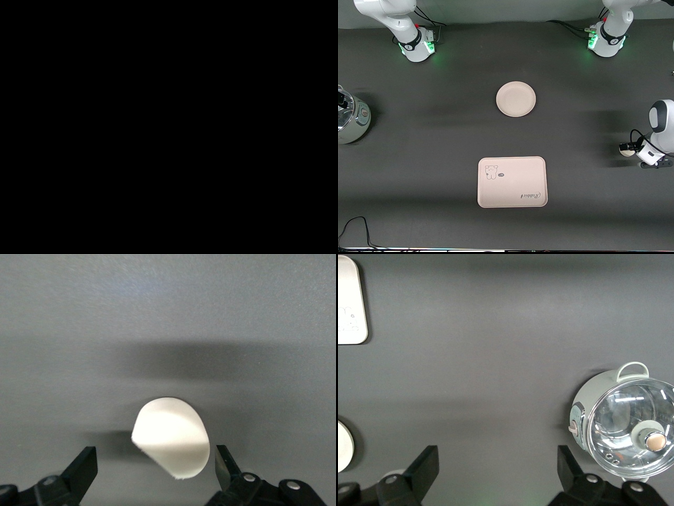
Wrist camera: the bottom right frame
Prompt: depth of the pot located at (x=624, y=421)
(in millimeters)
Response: approximately 538 mm

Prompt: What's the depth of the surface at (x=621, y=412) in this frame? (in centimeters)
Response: approximately 53.3 cm

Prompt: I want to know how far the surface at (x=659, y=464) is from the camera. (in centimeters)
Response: approximately 47.6 cm

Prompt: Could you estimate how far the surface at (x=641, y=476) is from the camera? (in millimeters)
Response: approximately 477 mm

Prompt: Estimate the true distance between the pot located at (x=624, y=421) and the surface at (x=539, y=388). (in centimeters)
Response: approximately 24.1 cm

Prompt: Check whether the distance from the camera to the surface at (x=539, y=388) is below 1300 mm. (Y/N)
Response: Y

